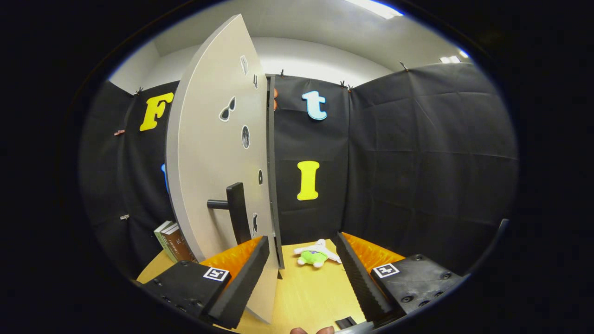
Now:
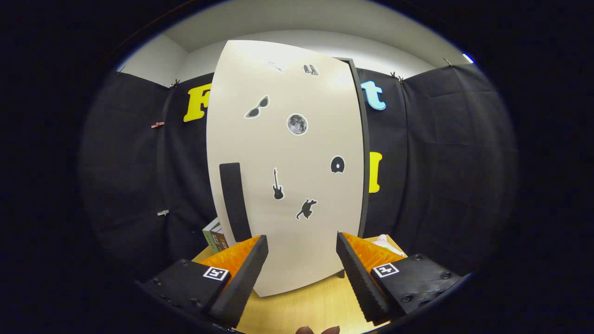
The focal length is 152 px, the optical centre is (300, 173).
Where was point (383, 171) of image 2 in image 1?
[321, 179]
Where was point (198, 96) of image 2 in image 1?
[154, 106]
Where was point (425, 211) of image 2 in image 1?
[367, 216]
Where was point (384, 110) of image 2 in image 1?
[324, 120]
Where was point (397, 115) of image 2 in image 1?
[339, 124]
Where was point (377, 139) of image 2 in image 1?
[315, 149]
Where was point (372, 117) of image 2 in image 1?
[311, 127]
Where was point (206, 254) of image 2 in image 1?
[163, 255]
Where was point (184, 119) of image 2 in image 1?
[140, 129]
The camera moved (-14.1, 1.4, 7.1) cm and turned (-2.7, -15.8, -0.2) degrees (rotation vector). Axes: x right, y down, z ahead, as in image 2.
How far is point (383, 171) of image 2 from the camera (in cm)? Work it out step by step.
In image 1: (321, 179)
Lens distortion: too large to triangulate
Depth ≈ 97.3 cm
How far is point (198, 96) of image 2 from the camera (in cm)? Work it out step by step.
In image 1: (154, 106)
Lens distortion: too large to triangulate
Depth ≈ 71.9 cm
